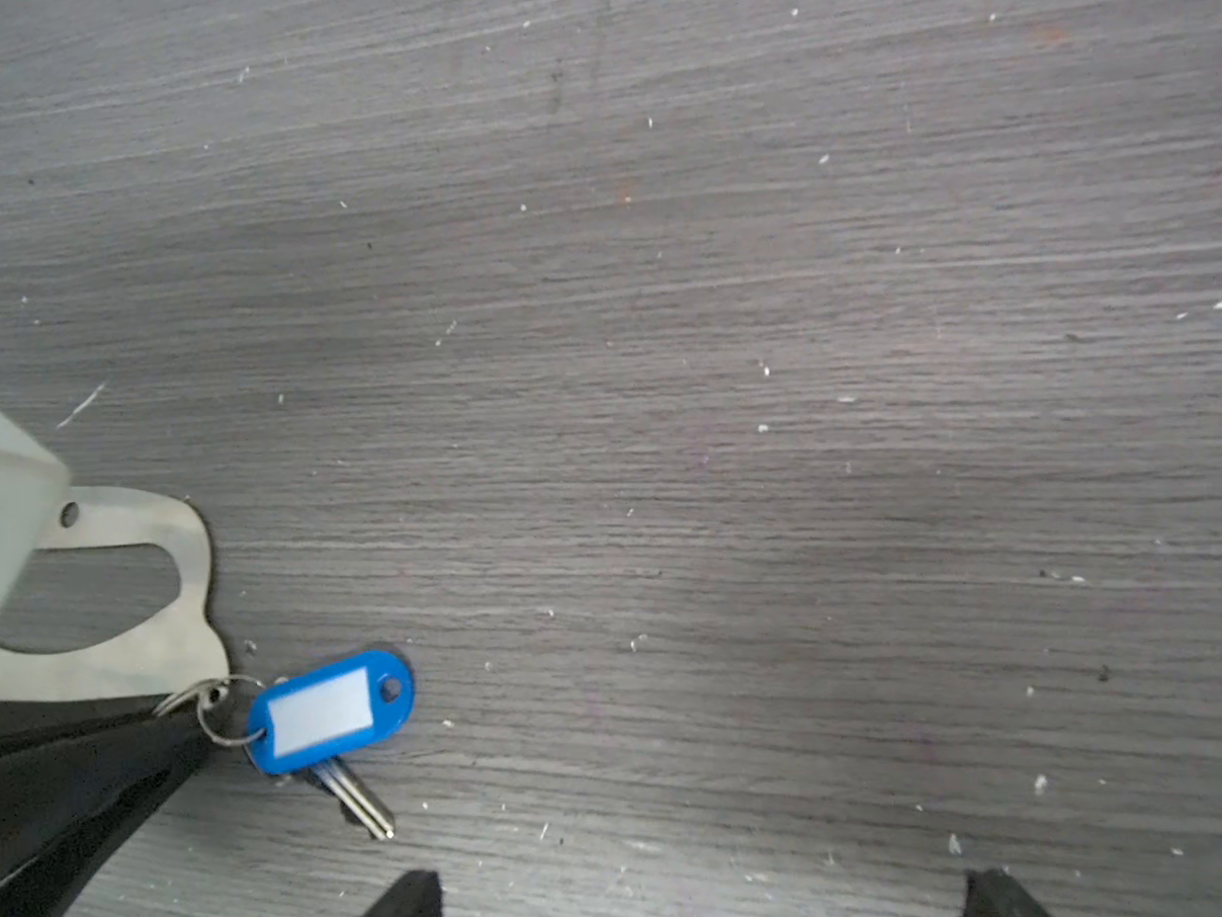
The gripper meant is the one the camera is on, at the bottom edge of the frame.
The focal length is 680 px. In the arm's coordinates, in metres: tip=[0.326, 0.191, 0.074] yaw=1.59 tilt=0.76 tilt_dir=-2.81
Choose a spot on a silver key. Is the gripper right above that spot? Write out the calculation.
Silver key: pixel (336, 776)
Spot straight below the gripper: (779, 823)
Offset right in the image ≈ -0.118 m
Offset up in the image ≈ 0.008 m
Image right, in the arm's axes = (cos(yaw), sin(yaw)) = (cos(1.59), sin(1.59)) = (-0.019, 1.000)
Image up, in the arm's axes = (-sin(yaw), cos(yaw)) = (-1.000, -0.019)
Move = offset right × image right + offset up × image up = -0.118 × (-0.019, 1.000) + 0.008 × (-1.000, -0.019) = (-0.006, -0.118) m
Target = tip + move = (0.326, 0.191) + (-0.006, -0.118) = (0.320, 0.073) m
Distance to move = √((-0.006)² + (-0.118)²) = 0.118 m
Lined up (within 0.02 m)? 0.118 ≥ 0.02, so no
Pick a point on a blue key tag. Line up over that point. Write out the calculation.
Blue key tag: pixel (336, 709)
Spot straight below the gripper: (779, 823)
Offset right in the image ≈ -0.116 m
Offset up in the image ≈ 0.024 m
Image right, in the arm's axes = (cos(yaw), sin(yaw)) = (cos(1.59), sin(1.59)) = (-0.019, 1.000)
Image up, in the arm's axes = (-sin(yaw), cos(yaw)) = (-1.000, -0.019)
Move = offset right × image right + offset up × image up = -0.116 × (-0.019, 1.000) + 0.024 × (-1.000, -0.019) = (-0.022, -0.116) m
Target = tip + move = (0.326, 0.191) + (-0.022, -0.116) = (0.304, 0.075) m
Distance to move = √((-0.022)² + (-0.116)²) = 0.118 m
Lined up before moving (within 0.02 m)? 0.118 ≥ 0.02, so no
